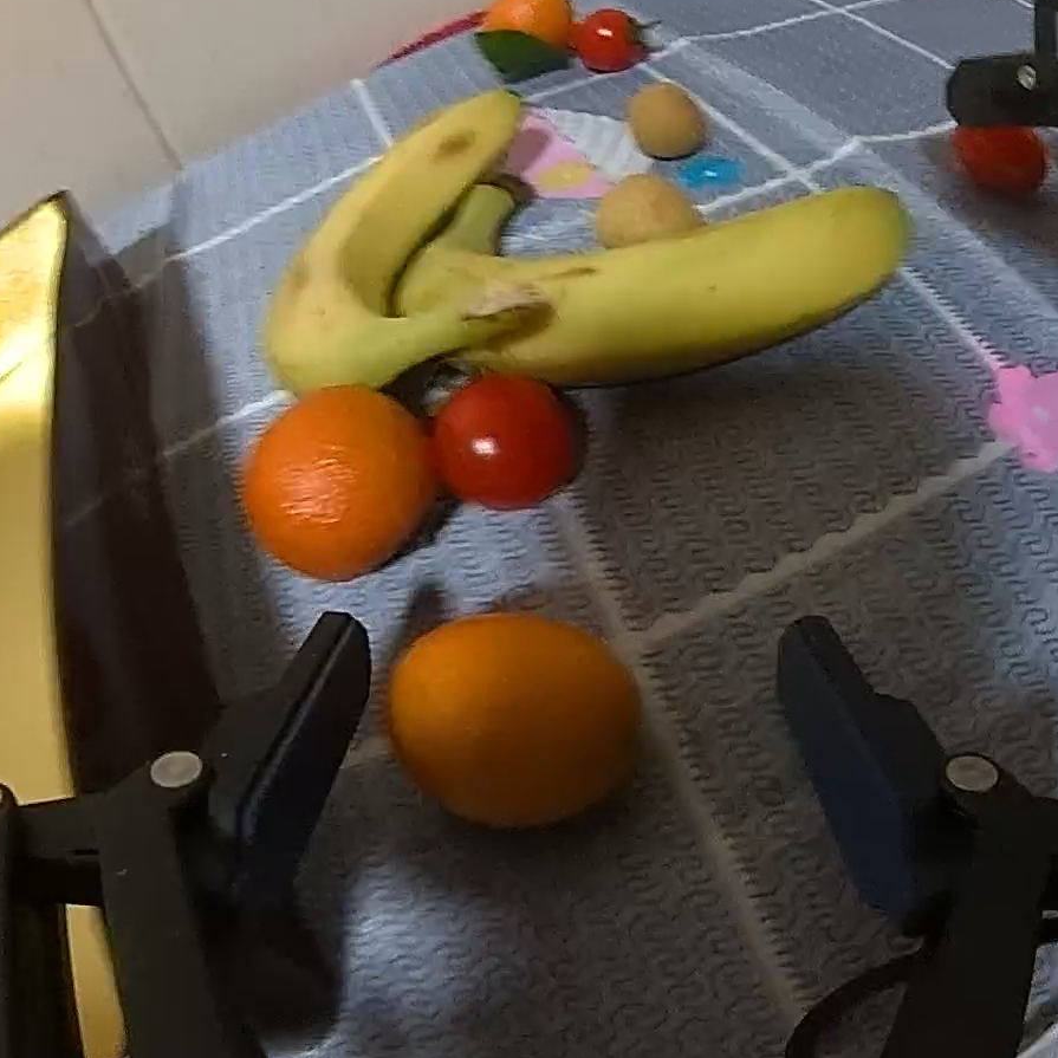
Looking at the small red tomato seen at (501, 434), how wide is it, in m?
0.029m
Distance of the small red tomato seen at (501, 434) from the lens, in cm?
14.3cm
